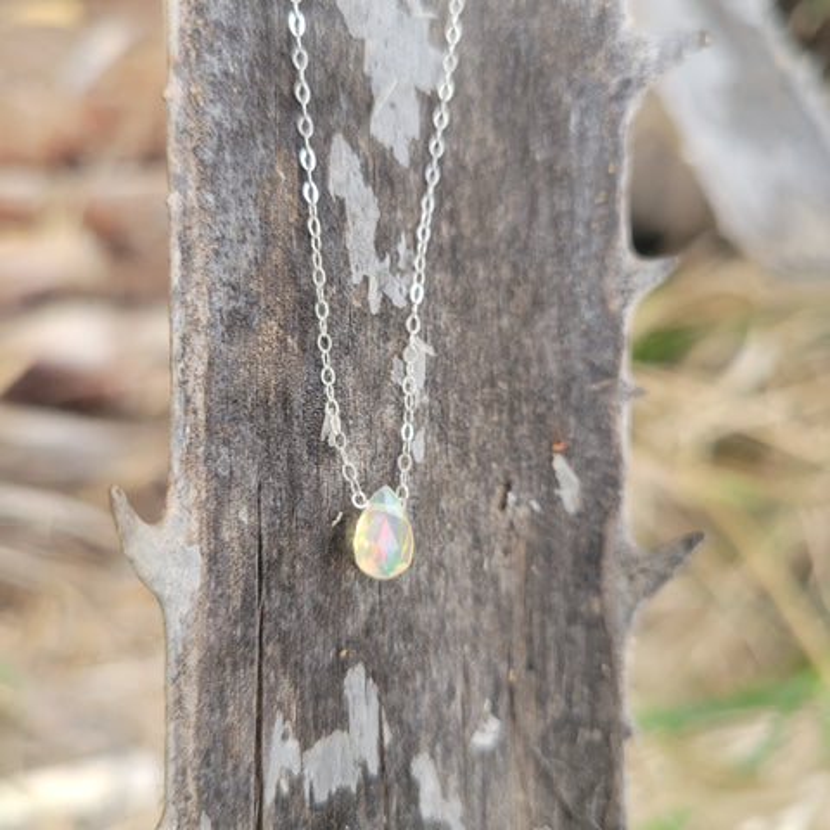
Length of the thorn on wood at (x=135, y=540)? 1.1 cm
How far is the teardrop gemstone at (x=384, y=536) from me, looking through this camera? 14.4 cm
